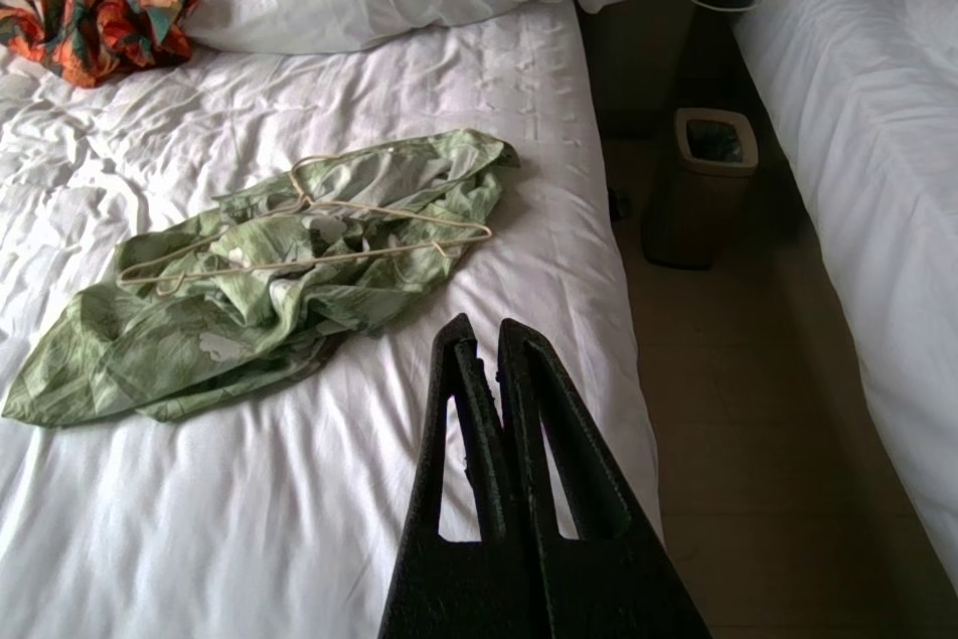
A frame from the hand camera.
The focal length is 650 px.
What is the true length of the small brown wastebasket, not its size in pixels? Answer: around 14.5 in
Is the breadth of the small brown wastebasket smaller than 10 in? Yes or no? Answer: Yes
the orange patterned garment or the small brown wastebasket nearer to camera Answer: It's the orange patterned garment.
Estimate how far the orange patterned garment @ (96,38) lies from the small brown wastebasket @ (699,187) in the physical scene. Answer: Straight line: 46.7 in.
